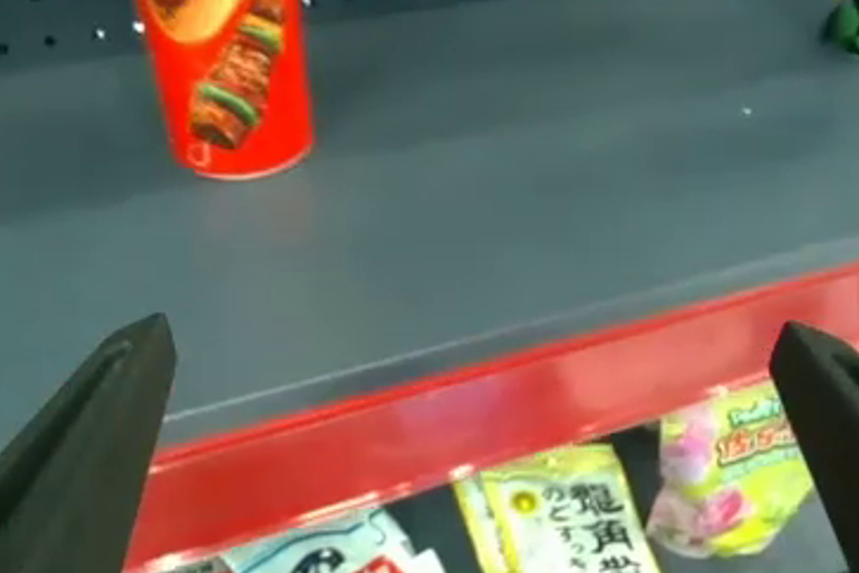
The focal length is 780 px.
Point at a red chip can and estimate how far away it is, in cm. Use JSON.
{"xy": [221, 48], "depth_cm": 30.5}
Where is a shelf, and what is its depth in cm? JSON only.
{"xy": [564, 202], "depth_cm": 33.2}
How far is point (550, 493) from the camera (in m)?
0.681
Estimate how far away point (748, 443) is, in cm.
60.1
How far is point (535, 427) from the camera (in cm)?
28.1
